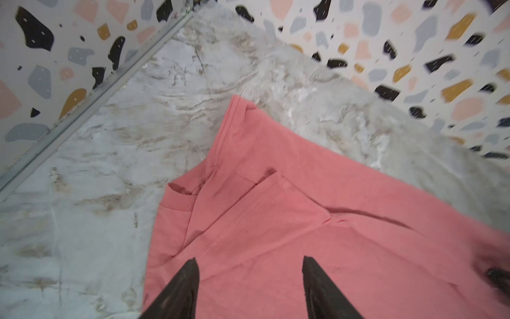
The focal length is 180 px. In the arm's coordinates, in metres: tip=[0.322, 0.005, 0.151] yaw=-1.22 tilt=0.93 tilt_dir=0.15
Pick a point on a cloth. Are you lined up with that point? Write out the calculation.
Cloth: at (277, 201)
Where the gripper would land if lowered straight down: (219, 263)
Offset right in the picture ≈ 0.081 m
Offset up in the picture ≈ 0.079 m
Picture right, in the arm's axes = (cos(yaw), sin(yaw)) = (cos(-1.22), sin(-1.22)) = (0.344, -0.939)
Picture up, in the arm's axes = (-sin(yaw), cos(yaw)) = (0.939, 0.344)
Move = offset right * picture right + offset up * picture up = 0.081 * (0.344, -0.939) + 0.079 * (0.939, 0.344) = (0.102, -0.049) m
Goal = tip + move = (0.322, 0.005) + (0.102, -0.049) = (0.424, -0.044) m
Length of the move = sqrt(0.102^2 + (-0.049)^2) = 0.113 m
Lined up (within 0.02 m)? 0.113 >= 0.02, so no
